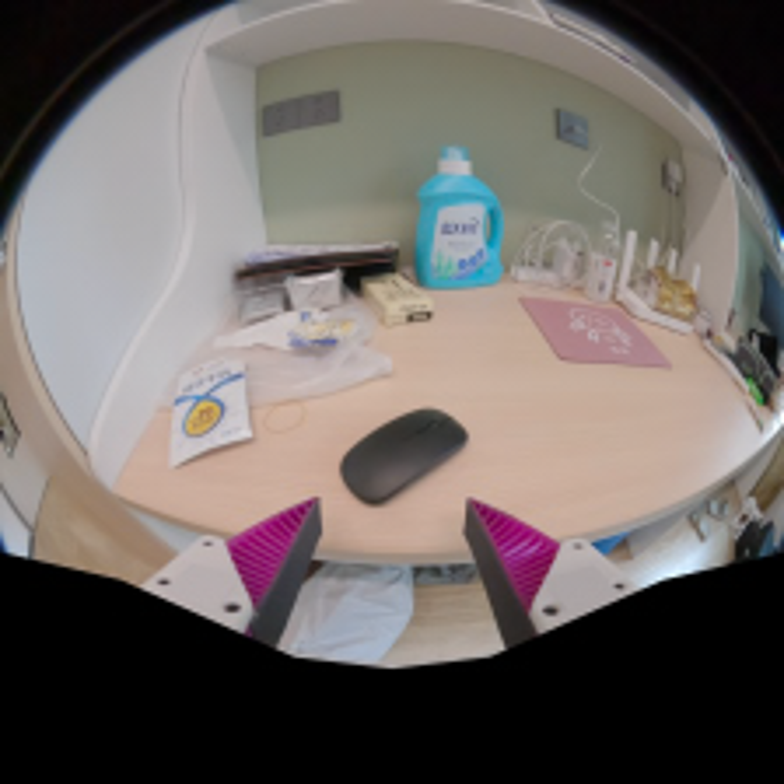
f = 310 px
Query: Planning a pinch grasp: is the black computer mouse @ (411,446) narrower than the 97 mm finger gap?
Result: Yep
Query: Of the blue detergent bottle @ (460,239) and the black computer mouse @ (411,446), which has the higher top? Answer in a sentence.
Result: The blue detergent bottle is taller.
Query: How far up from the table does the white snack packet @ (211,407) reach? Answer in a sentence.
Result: Its top is 17 mm up.
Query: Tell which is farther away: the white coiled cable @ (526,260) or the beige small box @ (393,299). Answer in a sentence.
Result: The white coiled cable is the farther one.
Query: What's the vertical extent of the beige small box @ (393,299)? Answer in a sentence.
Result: It's 33 mm tall.
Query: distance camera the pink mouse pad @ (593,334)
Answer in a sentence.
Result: The depth is 418 mm.
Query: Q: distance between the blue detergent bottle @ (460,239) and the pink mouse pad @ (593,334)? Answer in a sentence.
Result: My estimate is 279 mm.
